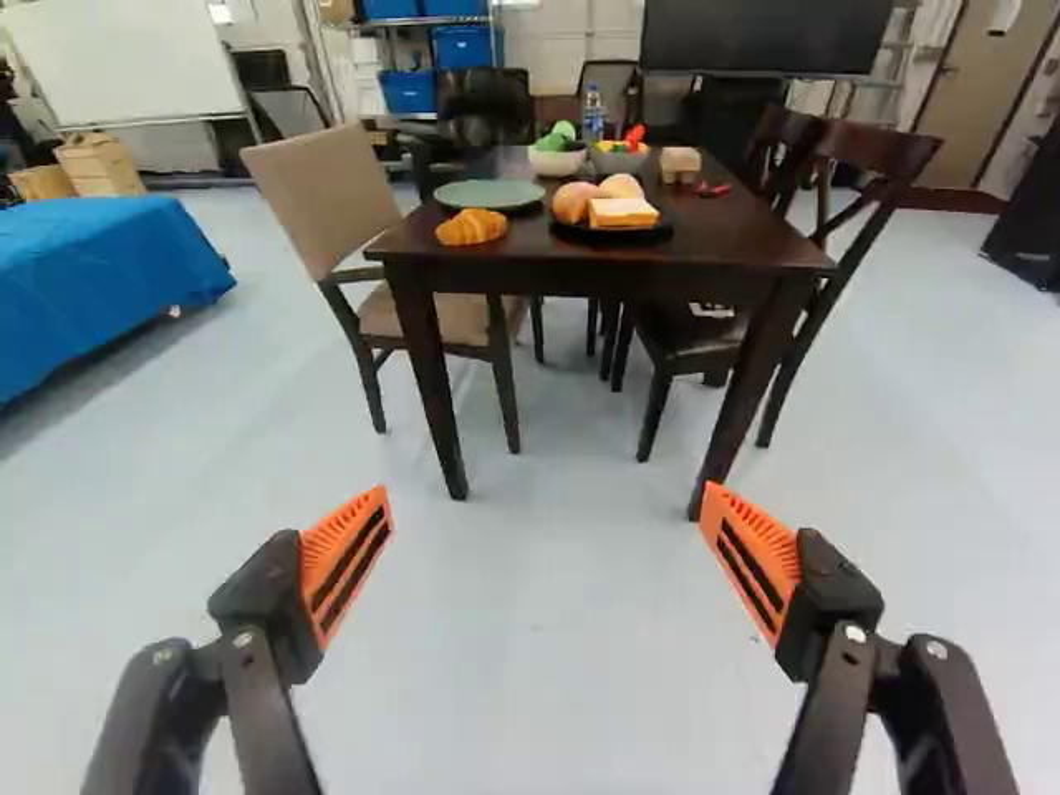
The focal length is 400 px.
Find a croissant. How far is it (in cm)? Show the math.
Location: (471, 226)
Endpoints: (436, 227), (507, 227)
Size in the image = 507 - 436 = 71 px
Real size: about 12.7 cm
Distance = focal length * real size / size in the image = 400 * 12.7 / 71 = 71.5 cm
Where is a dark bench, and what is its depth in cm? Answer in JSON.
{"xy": [563, 264], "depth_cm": 66.8}
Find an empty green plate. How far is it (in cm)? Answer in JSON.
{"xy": [492, 196], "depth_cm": 90.5}
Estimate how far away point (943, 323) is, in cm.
190.9
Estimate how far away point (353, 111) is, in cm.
350.5
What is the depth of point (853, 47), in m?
2.59
